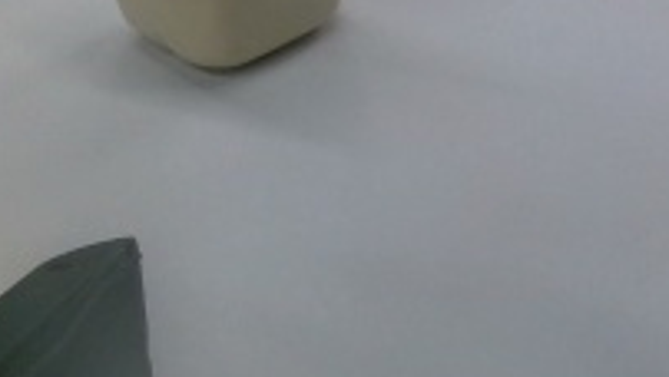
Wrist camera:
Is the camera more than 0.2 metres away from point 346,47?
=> Yes.
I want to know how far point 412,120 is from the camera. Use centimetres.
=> 27.6
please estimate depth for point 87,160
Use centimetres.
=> 27.2
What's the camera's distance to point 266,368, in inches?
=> 7.8
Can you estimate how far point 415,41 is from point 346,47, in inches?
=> 1.2
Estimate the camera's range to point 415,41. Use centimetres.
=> 31.9
